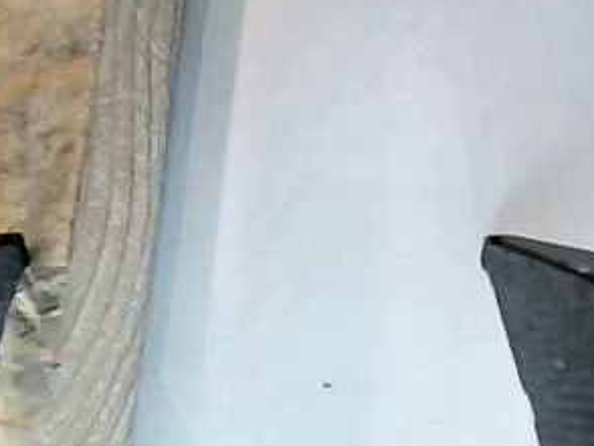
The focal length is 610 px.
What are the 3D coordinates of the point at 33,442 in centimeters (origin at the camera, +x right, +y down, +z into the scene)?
(-4.1, 3.4, 9.2)

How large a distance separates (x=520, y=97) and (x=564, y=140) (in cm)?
1.1

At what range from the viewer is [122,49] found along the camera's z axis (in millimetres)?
104

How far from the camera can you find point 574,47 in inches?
4.40

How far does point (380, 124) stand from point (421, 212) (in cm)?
1.9

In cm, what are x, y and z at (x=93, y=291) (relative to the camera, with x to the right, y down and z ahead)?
(-3.4, 1.1, 9.9)

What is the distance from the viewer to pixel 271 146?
0.124 meters

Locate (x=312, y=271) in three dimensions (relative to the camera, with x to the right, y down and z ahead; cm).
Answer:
(0.3, 0.9, 11.8)

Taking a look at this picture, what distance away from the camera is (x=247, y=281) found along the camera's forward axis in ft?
0.398

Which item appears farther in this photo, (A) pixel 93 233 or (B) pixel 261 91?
(B) pixel 261 91

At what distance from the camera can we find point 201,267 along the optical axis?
0.407 ft

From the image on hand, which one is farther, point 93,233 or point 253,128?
point 253,128

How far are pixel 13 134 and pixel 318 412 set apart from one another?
73 millimetres

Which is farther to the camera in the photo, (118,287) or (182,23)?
(182,23)

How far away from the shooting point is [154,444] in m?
0.121

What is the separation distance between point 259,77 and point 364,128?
0.025 meters

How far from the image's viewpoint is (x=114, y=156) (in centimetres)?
10.2

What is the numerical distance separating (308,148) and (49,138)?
1.96 inches

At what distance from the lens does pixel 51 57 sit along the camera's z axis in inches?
3.87

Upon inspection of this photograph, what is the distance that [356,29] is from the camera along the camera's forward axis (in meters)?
0.123
